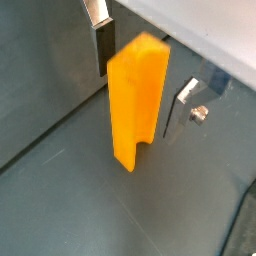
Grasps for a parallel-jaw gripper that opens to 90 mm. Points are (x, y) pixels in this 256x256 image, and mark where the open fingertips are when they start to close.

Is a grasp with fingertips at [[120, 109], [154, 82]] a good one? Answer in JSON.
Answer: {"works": false, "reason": "too_narrow"}

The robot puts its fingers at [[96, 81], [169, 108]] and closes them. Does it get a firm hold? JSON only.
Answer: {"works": true}

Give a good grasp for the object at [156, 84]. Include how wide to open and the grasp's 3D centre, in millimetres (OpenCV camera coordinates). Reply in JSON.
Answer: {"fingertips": [[99, 105], [168, 77]], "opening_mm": 71, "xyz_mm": [10, -27, 146]}

